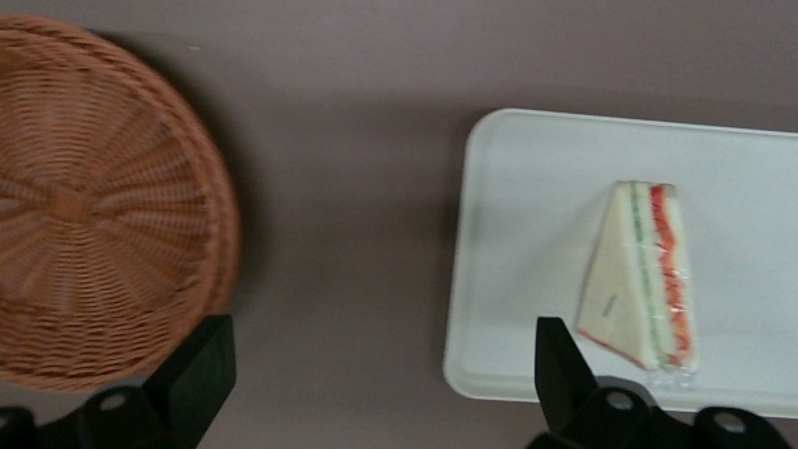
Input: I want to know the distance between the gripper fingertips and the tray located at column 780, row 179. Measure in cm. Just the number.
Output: 40.5
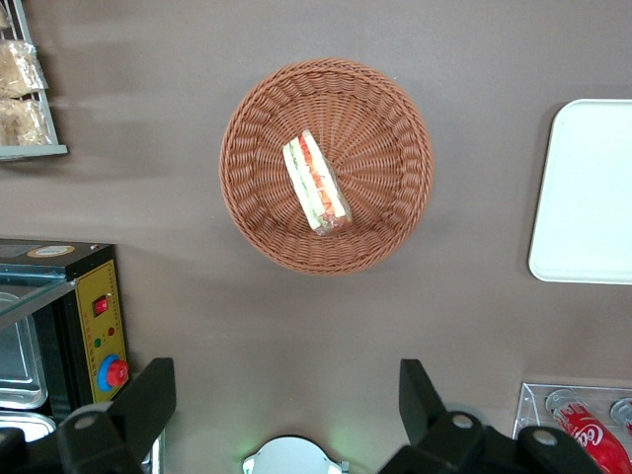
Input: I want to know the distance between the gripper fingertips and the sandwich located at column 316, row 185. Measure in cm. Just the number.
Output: 34.4
